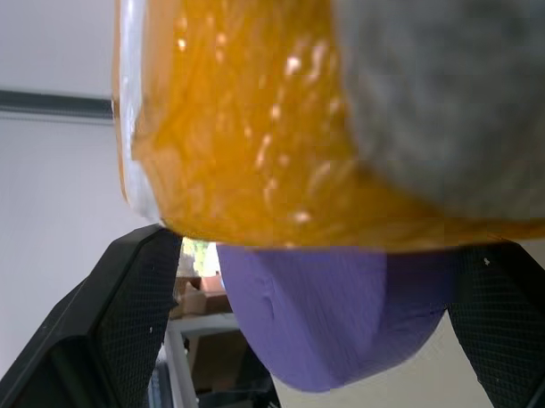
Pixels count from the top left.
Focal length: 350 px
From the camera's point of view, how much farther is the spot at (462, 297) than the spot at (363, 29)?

Around 1.2 in

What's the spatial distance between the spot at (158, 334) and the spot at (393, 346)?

Around 2.2 in

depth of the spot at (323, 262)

Around 3.3 in

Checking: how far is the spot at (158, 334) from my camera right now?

Around 3.2 in

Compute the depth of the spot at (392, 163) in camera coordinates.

Around 2.2 in

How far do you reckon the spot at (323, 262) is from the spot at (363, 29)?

Around 2.0 in

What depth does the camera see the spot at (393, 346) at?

Around 3.3 in

